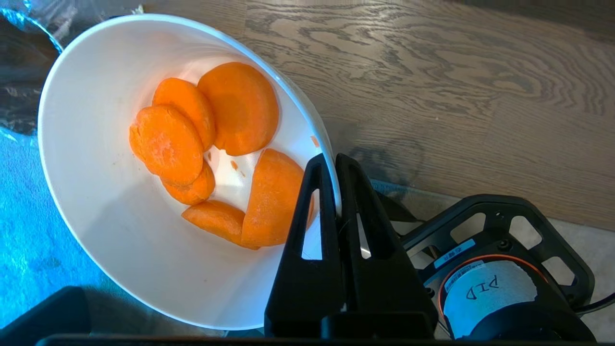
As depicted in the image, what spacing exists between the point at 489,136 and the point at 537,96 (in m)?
0.132

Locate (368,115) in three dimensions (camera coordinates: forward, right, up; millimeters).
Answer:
(758, 146, 145)

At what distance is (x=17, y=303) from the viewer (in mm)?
1072

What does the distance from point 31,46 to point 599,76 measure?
3.756ft

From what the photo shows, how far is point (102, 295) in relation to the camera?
3.375ft

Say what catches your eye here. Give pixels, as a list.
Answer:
- dish [110, 240]
- scraps [168, 143]

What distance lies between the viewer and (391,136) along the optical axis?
2.554 ft

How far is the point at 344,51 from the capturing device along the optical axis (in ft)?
2.318

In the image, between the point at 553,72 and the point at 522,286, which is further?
the point at 553,72

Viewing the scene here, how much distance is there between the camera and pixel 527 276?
0.234 meters

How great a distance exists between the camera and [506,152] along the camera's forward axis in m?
0.757

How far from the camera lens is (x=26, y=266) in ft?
3.327

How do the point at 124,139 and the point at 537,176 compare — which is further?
the point at 537,176

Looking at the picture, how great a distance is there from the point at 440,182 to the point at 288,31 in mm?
541

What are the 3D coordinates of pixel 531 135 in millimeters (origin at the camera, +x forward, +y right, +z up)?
(737, 539, 94)

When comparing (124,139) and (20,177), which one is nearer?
(124,139)

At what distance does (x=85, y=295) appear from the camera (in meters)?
1.035

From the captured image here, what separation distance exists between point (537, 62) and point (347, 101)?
1.410 ft
